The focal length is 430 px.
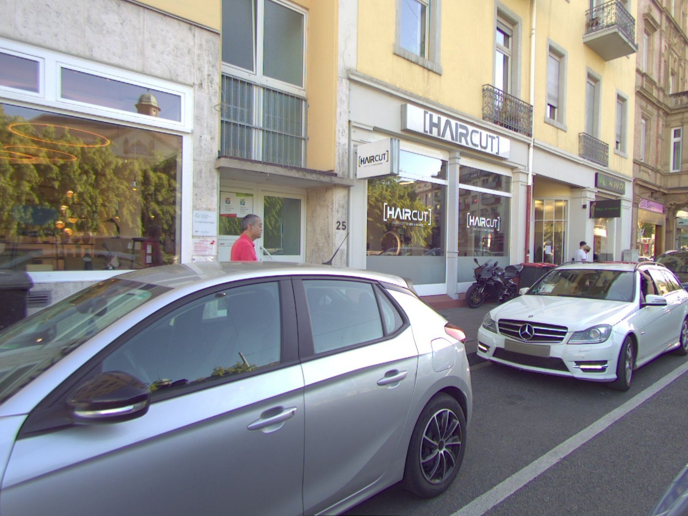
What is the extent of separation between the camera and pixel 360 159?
7914 mm

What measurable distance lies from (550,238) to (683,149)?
32.4ft

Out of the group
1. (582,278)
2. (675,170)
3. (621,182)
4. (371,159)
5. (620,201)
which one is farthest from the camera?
(675,170)

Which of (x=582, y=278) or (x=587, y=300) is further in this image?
(x=582, y=278)

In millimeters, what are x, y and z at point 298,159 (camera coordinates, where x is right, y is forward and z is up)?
(-900, 8472, 1873)

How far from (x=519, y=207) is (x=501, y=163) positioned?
1378 millimetres

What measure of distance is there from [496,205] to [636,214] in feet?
32.8

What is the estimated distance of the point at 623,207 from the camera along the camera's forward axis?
1431cm

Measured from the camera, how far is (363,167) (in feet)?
25.8

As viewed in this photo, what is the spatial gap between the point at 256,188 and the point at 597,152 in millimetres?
13340

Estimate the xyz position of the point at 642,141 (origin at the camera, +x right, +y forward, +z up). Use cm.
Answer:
(1298, 1815, 490)

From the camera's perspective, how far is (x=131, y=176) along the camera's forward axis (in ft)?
29.4

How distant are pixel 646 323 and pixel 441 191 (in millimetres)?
5620

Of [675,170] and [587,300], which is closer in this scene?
[587,300]

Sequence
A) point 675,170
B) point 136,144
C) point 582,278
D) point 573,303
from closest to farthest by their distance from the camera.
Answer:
point 573,303, point 582,278, point 136,144, point 675,170

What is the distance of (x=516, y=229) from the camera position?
1197cm

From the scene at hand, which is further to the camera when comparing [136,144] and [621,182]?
[621,182]

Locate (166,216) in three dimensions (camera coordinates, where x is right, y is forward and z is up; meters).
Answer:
(-2.93, 7.16, 0.66)

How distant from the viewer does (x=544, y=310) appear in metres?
5.14

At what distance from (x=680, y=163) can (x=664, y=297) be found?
870 inches

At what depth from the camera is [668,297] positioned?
5.88 meters

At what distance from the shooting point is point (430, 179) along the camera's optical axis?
9.60m

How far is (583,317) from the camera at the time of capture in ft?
15.7
